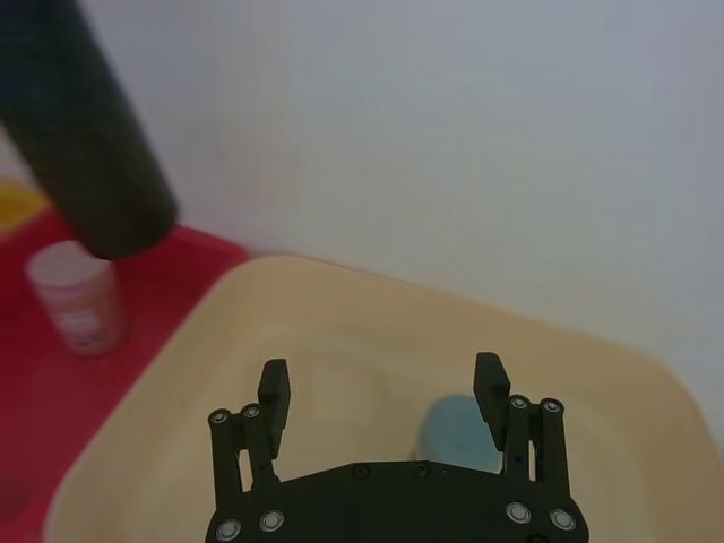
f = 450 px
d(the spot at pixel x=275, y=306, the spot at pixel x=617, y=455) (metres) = 0.301
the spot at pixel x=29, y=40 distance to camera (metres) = 0.140
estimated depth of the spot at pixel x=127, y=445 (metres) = 0.249
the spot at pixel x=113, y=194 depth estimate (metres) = 0.177
